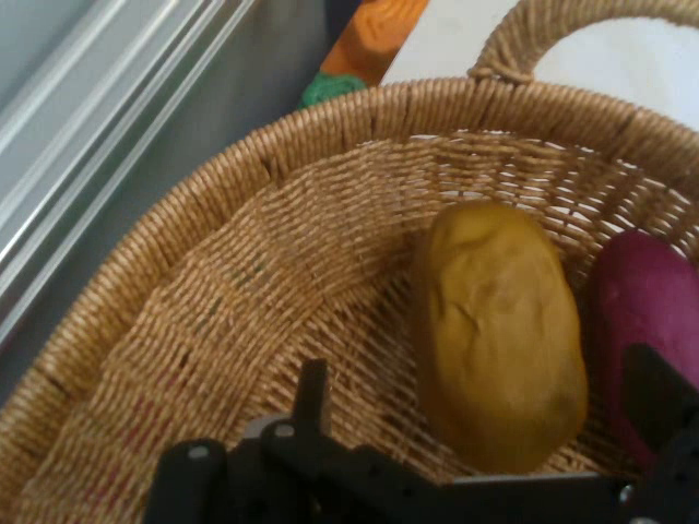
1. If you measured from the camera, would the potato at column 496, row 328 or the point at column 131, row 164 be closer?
The potato at column 496, row 328.
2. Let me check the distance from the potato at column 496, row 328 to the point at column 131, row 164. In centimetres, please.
31.2cm.
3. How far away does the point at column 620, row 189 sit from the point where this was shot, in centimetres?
24.9cm.
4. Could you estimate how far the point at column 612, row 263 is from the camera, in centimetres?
24.0cm.
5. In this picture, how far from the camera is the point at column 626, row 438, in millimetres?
232mm.
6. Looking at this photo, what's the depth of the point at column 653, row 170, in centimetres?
23.9cm.
